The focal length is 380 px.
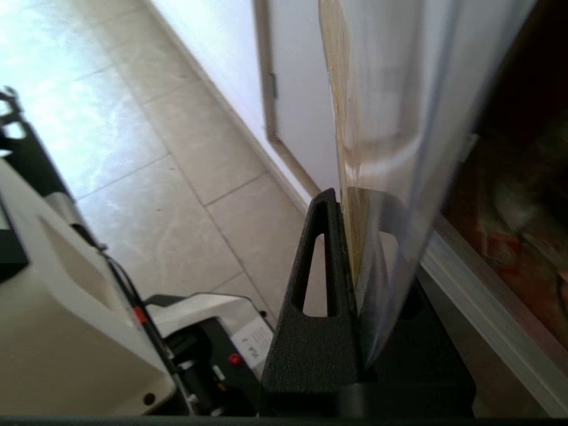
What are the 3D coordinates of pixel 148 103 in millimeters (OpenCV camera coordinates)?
(-585, -479, 1729)

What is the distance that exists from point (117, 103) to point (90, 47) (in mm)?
405

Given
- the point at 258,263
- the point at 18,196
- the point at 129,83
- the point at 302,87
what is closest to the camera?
the point at 18,196

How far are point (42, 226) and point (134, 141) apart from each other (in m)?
1.445

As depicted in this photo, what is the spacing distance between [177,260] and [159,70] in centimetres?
94.2

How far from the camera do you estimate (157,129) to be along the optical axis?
166.2cm

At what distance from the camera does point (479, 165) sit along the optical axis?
1.417ft

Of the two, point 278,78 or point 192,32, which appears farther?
point 192,32

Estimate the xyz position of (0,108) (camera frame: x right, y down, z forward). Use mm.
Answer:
(-399, -147, 572)

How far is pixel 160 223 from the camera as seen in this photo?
1469 mm

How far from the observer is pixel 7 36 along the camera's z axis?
196.2 centimetres

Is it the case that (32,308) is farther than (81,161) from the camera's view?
No

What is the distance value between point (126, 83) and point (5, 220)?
176.8cm

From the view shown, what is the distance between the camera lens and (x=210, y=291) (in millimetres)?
1341

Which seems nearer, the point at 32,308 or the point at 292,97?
the point at 32,308

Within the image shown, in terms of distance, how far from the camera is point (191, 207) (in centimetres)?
149.0

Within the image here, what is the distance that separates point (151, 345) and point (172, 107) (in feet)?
4.816

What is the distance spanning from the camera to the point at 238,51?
1.166 m

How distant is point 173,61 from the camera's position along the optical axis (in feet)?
6.027

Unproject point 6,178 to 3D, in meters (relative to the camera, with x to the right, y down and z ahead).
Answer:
(-0.178, -0.022, 0.261)

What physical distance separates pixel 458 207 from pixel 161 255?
1.187 meters

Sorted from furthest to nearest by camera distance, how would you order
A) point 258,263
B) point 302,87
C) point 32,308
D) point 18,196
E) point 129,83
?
point 129,83
point 258,263
point 302,87
point 18,196
point 32,308

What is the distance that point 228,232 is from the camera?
56.51 inches
